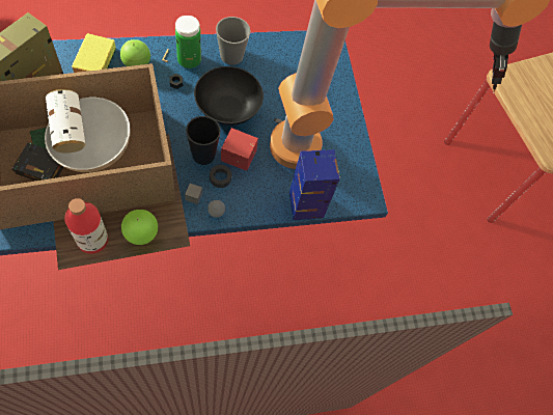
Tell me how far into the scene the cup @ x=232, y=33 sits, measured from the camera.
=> 1.5 m.
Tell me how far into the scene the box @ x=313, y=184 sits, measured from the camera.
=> 1.2 m.
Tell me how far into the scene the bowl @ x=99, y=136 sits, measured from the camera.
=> 1.4 m.
